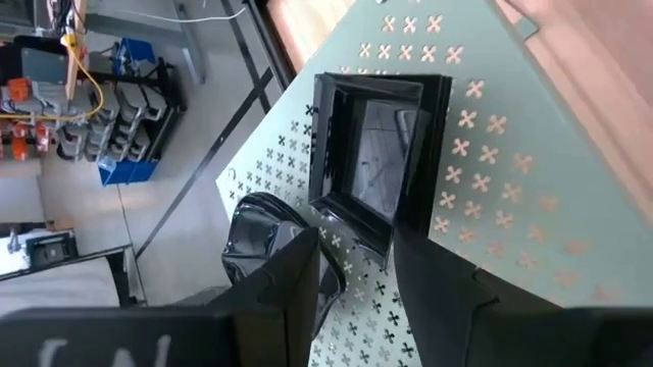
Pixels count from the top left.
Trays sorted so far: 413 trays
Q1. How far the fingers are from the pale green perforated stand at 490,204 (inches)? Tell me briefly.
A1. The distance separating the pale green perforated stand at 490,204 from the fingertips is 2.1 in.

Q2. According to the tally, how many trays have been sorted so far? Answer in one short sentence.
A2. So far, 413 trays have been sorted.

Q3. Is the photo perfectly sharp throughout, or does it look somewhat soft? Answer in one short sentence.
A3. The photo looks somewhat soft.

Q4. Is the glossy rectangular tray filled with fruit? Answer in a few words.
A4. No, it isn't.

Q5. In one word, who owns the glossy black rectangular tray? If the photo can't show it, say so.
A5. Unknown

